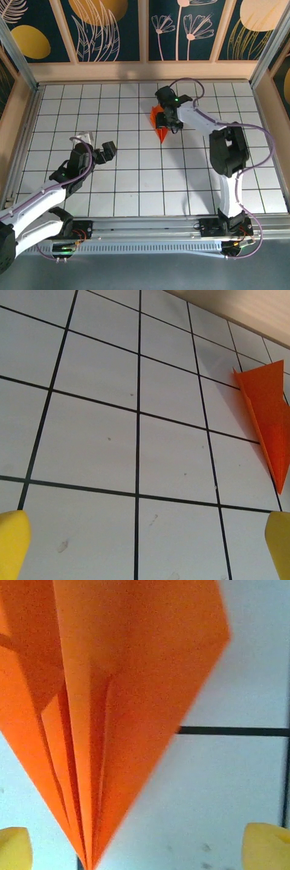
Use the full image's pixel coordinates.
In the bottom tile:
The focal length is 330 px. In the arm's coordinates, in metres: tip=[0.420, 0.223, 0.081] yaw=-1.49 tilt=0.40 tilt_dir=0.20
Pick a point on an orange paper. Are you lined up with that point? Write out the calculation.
Orange paper: at (86, 659)
Going straight down, the gripper lands at: (139, 791)
Offset right in the image ≈ -0.021 m
Offset up in the image ≈ 0.058 m
Image right, in the arm's axes = (cos(yaw), sin(yaw)) = (cos(-1.49), sin(-1.49)) = (0.081, -0.997)
Image up, in the arm's axes = (-sin(yaw), cos(yaw)) = (0.997, 0.081)
Move = offset right × image right + offset up × image up = -0.021 × (0.081, -0.997) + 0.058 × (0.997, 0.081) = (0.056, 0.026) m
New position = tip + move = (0.420, 0.223) + (0.056, 0.026) = (0.476, 0.249) m
Length of the move = √(0.056² + 0.026²) = 0.062 m
Lined up (within 0.02 m)? 0.062 ≥ 0.02, so no
